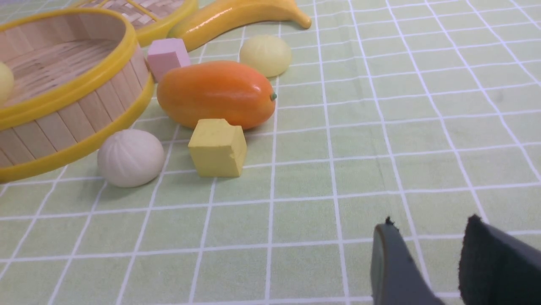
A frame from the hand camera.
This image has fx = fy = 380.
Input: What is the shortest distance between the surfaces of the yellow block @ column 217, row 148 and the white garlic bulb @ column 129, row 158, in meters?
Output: 0.032
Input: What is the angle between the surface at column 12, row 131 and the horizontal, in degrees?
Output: 89
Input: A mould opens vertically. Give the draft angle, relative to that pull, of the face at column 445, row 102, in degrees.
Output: 90
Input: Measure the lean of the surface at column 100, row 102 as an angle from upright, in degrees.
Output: 0
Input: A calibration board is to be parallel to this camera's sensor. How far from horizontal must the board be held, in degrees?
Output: 48
